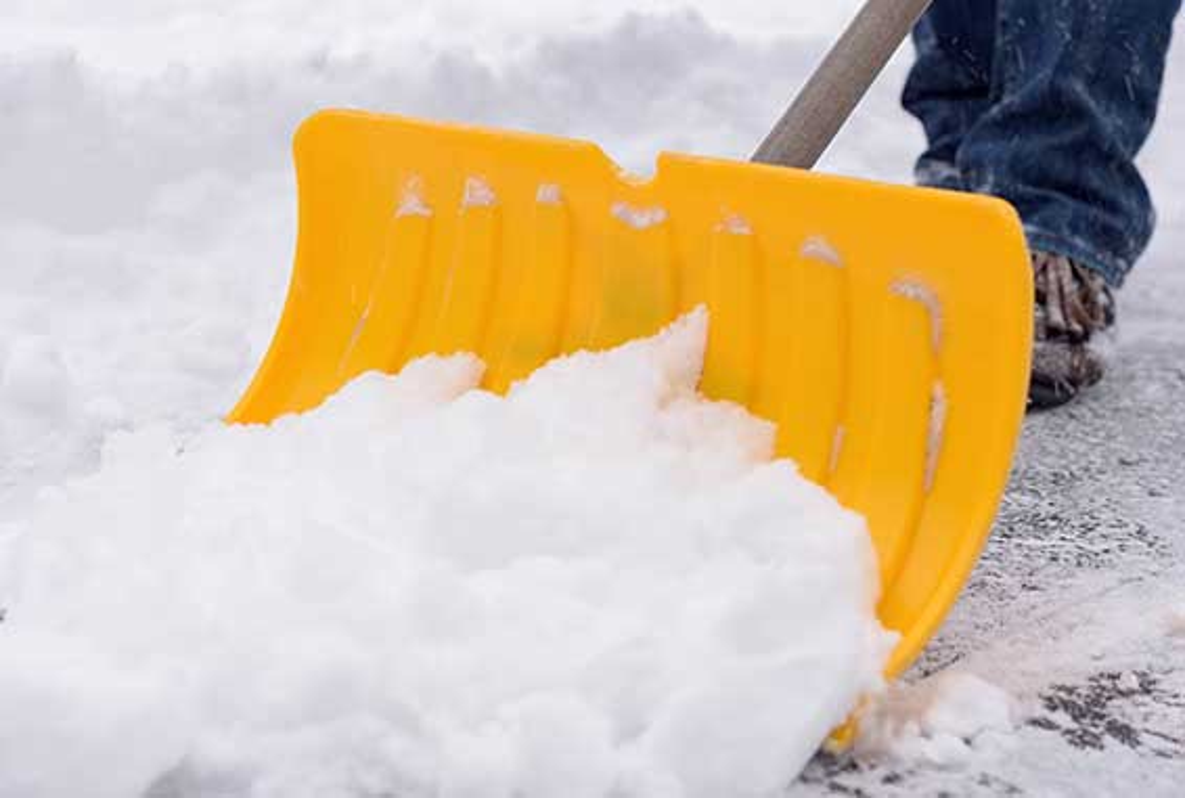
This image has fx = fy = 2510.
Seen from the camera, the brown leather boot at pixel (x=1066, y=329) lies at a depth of 2.4m.
